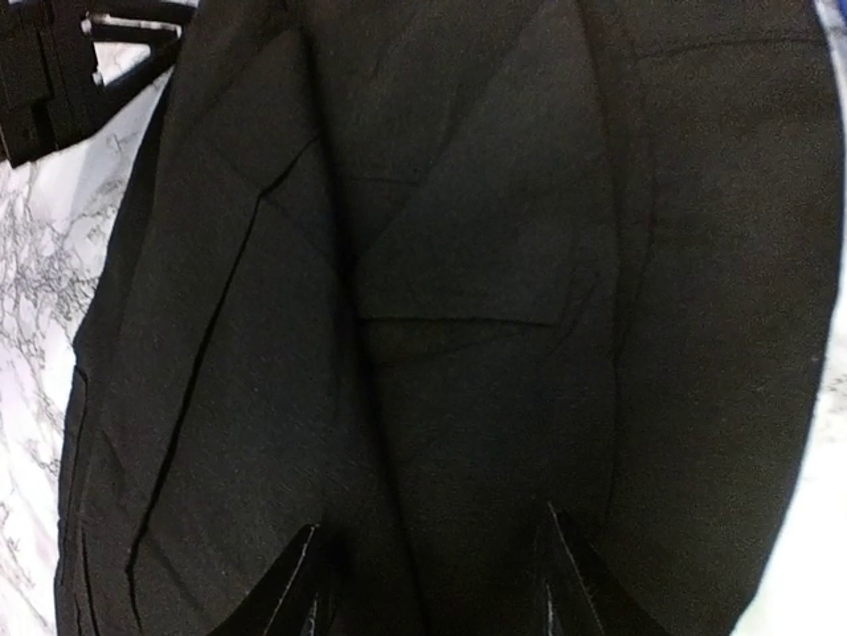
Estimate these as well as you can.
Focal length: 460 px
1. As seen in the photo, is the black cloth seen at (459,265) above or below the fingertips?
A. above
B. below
A
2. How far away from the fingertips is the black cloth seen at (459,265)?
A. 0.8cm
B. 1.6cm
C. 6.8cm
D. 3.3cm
C
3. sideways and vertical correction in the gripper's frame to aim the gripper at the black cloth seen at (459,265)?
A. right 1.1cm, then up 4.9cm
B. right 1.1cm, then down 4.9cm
A
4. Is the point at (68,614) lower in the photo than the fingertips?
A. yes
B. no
A
